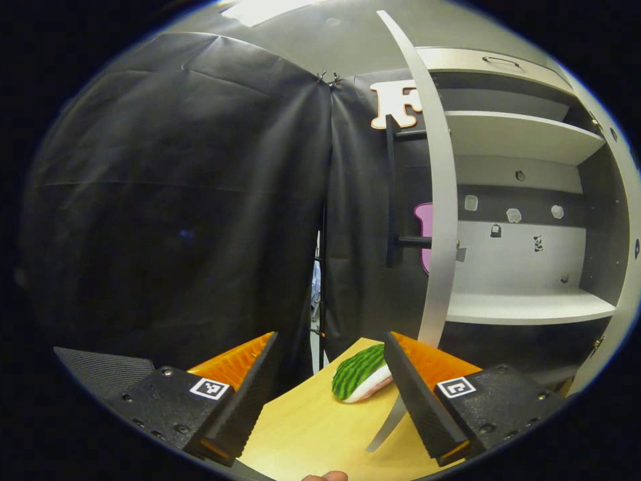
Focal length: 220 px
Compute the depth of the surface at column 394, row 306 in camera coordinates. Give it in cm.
The surface at column 394, row 306 lies at roughly 70.2 cm from the camera.

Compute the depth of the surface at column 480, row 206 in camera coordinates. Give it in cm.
The surface at column 480, row 206 lies at roughly 45.3 cm from the camera.

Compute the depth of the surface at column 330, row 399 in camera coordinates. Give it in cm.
The surface at column 330, row 399 lies at roughly 39.7 cm from the camera.

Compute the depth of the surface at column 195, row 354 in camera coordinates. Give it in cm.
The surface at column 195, row 354 lies at roughly 39.5 cm from the camera.

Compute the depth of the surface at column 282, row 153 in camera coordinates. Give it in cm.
The surface at column 282, row 153 lies at roughly 58.9 cm from the camera.

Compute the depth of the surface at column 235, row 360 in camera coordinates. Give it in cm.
The surface at column 235, row 360 lies at roughly 8.8 cm from the camera.

